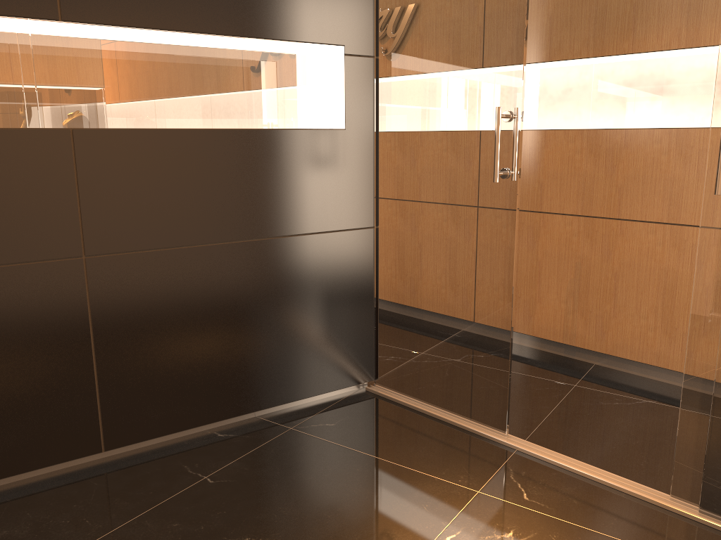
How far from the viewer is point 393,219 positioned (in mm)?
3258

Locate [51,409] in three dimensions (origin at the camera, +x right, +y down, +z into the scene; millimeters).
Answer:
(-1289, 584, 2608)

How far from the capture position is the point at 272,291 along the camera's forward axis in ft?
10.1

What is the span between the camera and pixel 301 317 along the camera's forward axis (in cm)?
321

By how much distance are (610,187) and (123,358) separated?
2793 mm

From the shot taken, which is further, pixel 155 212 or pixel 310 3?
pixel 310 3

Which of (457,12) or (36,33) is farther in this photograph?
(457,12)

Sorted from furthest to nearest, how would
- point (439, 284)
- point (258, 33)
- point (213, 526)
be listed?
point (439, 284) > point (258, 33) > point (213, 526)

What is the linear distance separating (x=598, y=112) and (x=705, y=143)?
2.03ft

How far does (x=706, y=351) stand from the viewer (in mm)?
2256

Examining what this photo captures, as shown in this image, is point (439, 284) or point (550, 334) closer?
point (439, 284)

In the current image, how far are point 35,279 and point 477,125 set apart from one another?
1.97 m

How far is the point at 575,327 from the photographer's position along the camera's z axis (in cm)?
393

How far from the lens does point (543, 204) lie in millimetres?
3965

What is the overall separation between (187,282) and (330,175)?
891mm

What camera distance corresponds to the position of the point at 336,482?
2.60 m

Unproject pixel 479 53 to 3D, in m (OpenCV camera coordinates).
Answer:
(0.52, -0.95, 2.74)

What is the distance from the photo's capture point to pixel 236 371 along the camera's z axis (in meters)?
3.06

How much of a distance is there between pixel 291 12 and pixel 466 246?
1361 mm

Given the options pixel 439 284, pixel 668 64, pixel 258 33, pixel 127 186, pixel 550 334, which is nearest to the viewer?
pixel 127 186

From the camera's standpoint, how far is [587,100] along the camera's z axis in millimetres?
3663

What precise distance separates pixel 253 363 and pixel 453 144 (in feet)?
4.73

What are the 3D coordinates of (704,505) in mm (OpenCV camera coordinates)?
(1274, 872, 2313)
